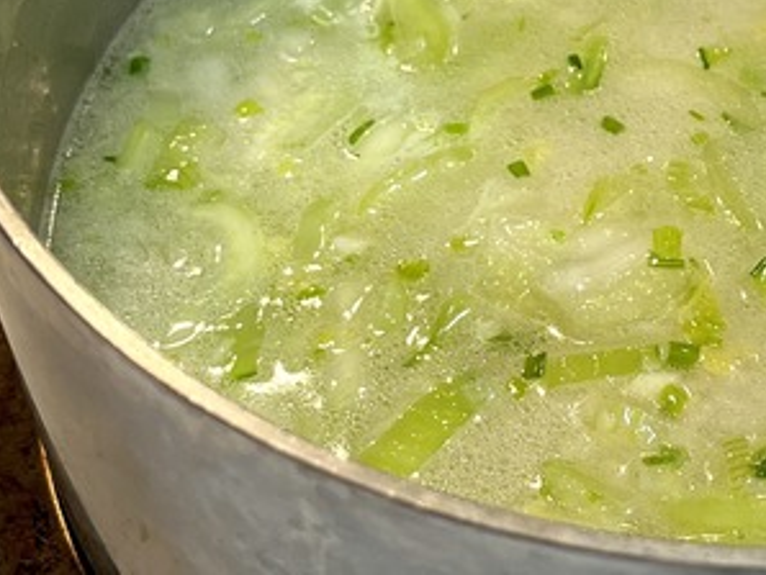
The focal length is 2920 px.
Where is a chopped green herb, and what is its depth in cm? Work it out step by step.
Pixel: (422, 429)
Opposite edges: (374, 465), (474, 388)
Size in the image = √((474 - 374)² + (465 - 388)²) = 126 px
True size ≈ 1.8 cm
Distance from the camera = focal length · true size / size in the image = 2920 · 1.8 / 126 = 41.7 cm
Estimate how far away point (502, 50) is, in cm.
47.1
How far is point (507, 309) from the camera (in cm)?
42.9
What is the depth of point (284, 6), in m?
0.477
